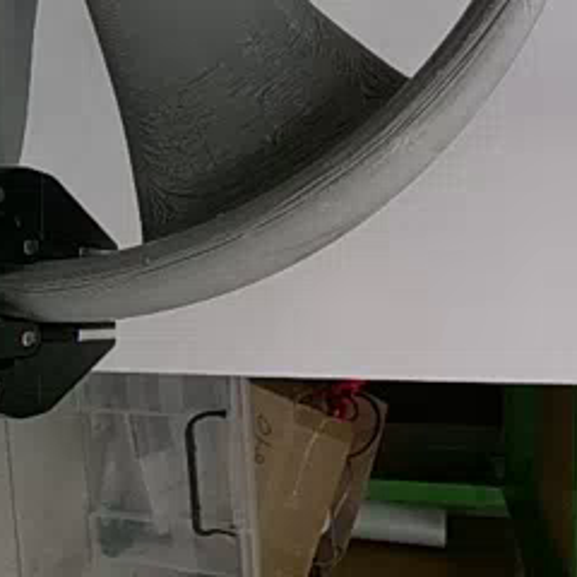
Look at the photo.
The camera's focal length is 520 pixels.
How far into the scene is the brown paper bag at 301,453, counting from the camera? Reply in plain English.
Maybe 31.4 inches.

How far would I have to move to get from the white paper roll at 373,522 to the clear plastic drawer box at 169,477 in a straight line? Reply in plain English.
Roughly 20.9 inches.

